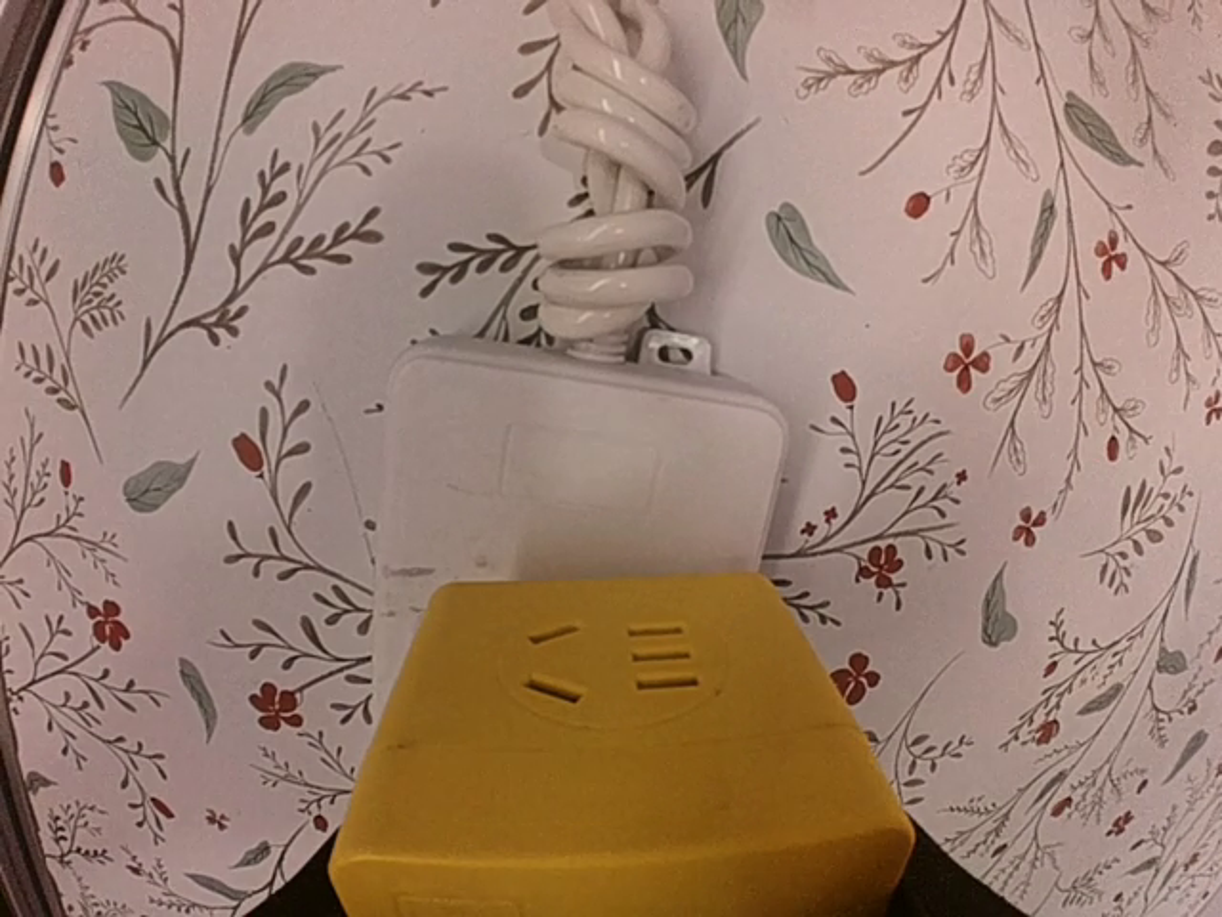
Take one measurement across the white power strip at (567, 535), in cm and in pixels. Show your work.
Real span ≈ 7.8 cm
Endpoints: (381, 523), (762, 549)
Span in pixels = √((762 - 381)² + (549 - 523)²) = 382 px
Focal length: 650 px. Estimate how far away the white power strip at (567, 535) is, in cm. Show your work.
Distance = focal length · real span / span in pixels = 650 · 7.8 / 382 = 13.3 cm
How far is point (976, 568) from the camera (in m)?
0.164
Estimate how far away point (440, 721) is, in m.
0.068
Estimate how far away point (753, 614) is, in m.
0.093
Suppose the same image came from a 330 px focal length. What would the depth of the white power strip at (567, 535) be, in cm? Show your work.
Distance = focal length · real span / span in pixels = 330 · 7.8 / 382 = 6.7 cm
